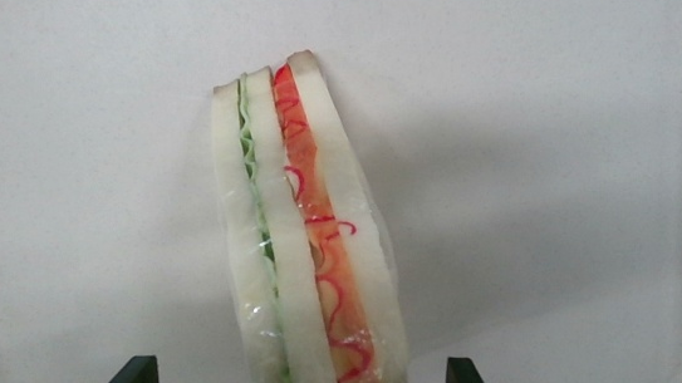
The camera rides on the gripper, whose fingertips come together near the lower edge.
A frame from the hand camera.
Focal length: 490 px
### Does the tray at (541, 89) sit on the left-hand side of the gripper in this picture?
no

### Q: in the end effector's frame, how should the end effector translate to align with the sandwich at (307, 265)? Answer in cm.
Translate 0.2 cm right and 3.8 cm up.

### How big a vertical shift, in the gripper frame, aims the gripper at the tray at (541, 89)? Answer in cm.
Roughly 9.6 cm up.

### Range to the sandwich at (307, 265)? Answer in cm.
Around 14.5 cm.

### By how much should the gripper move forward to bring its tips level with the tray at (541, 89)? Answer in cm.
Roughly 7.5 cm.

